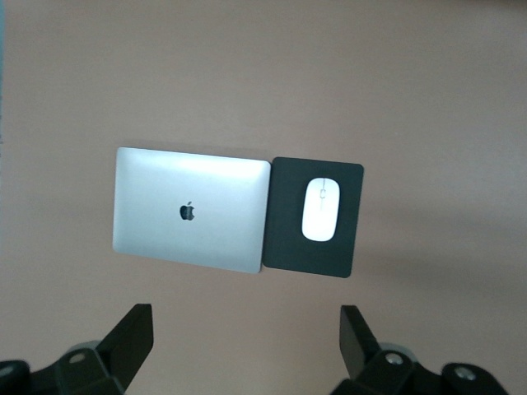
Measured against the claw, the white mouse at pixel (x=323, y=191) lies right.
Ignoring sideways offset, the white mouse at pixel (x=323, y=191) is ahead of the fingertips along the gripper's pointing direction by 15.8 in.
